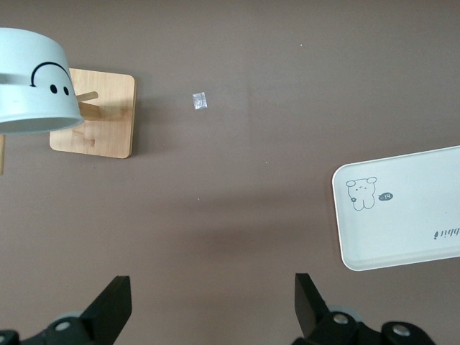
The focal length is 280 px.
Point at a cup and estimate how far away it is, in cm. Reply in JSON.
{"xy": [32, 83], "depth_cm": 26.3}
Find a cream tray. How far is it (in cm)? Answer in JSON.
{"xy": [402, 215], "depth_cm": 54.4}
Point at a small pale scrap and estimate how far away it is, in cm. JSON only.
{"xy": [200, 101], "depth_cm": 53.2}
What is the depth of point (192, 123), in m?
0.538
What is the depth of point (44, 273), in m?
0.584
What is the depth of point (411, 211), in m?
0.542
